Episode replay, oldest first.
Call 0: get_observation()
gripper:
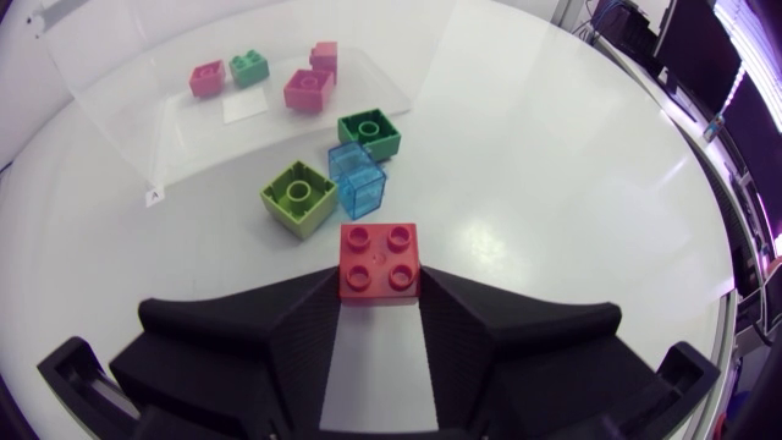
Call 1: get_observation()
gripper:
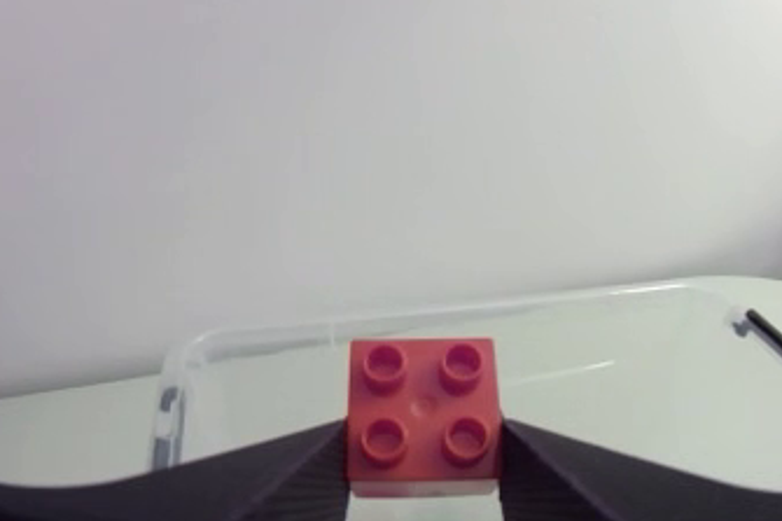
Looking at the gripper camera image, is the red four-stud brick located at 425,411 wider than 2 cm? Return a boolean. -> True
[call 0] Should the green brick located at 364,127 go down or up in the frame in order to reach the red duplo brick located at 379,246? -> Down
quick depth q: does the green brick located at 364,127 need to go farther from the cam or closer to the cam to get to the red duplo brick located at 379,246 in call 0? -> Closer
